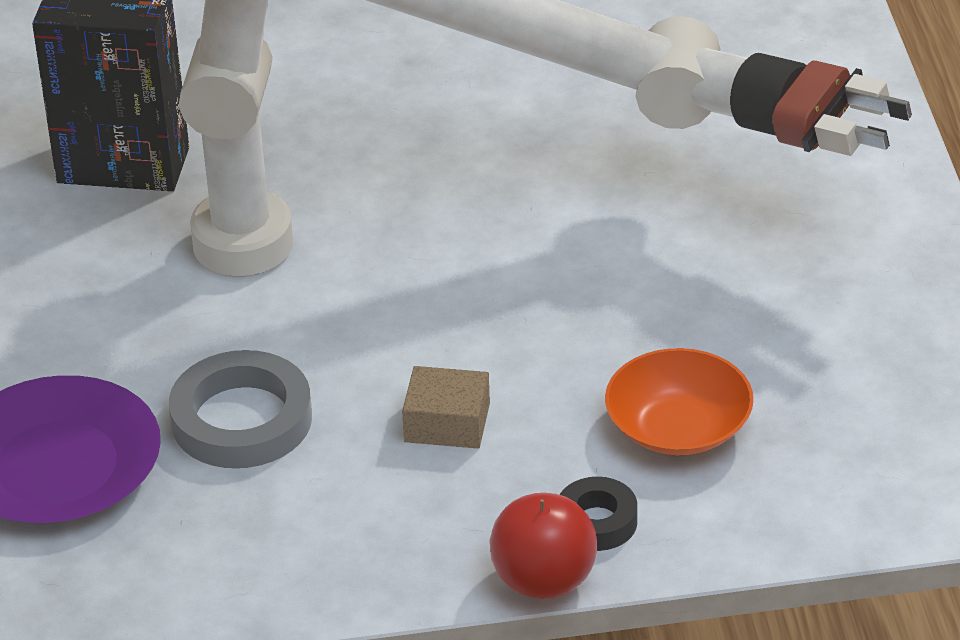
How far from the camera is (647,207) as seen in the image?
284.4 cm

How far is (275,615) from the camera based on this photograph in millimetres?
2496

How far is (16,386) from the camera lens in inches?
105.05

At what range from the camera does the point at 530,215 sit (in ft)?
9.323

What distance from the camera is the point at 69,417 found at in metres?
2.661

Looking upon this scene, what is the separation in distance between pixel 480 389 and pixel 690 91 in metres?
0.319

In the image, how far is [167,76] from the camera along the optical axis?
2823 millimetres

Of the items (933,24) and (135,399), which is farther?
(933,24)

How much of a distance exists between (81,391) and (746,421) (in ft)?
1.768

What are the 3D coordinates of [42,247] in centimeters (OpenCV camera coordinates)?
(-37.7, -6.2, 283.1)

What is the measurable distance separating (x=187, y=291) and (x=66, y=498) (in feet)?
0.861

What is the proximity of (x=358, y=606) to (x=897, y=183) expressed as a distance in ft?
2.198

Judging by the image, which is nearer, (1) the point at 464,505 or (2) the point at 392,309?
(1) the point at 464,505

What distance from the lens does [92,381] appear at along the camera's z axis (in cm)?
267.1

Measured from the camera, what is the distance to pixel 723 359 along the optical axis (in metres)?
2.648

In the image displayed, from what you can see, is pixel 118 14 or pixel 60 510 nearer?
pixel 60 510

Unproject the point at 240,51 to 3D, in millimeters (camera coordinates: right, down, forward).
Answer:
(-193, -217, 2653)
